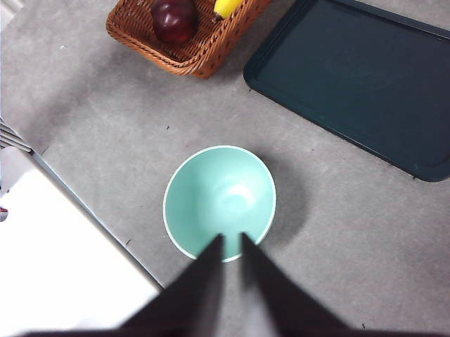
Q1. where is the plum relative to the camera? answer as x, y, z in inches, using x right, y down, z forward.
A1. -2.9, -7.9, 16.7

